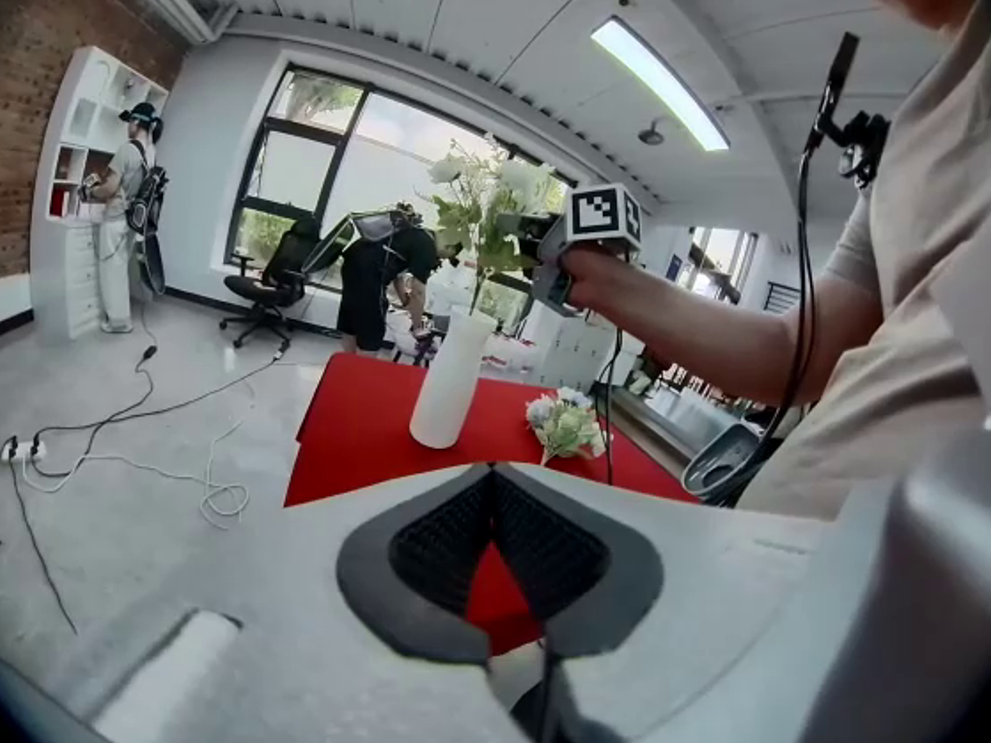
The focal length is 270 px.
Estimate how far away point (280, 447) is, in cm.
111.9
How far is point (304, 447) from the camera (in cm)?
32.4
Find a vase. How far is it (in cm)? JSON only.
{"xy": [454, 380], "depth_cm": 41.5}
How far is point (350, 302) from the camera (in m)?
1.64
